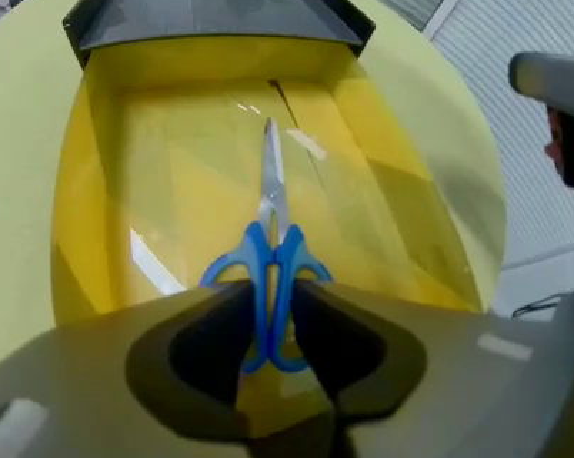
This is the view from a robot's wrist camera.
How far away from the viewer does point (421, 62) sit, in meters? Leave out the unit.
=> 0.284
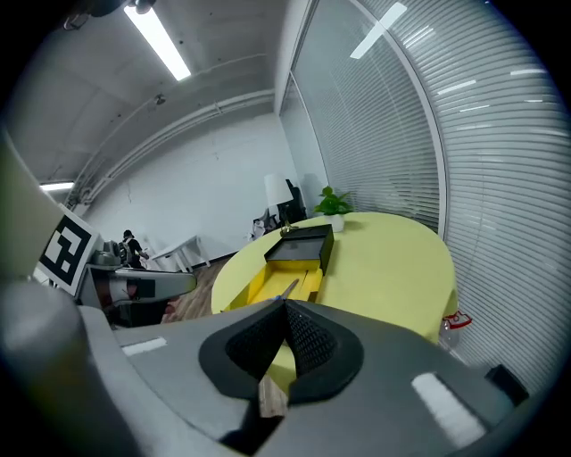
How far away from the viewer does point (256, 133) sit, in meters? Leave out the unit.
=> 2.246
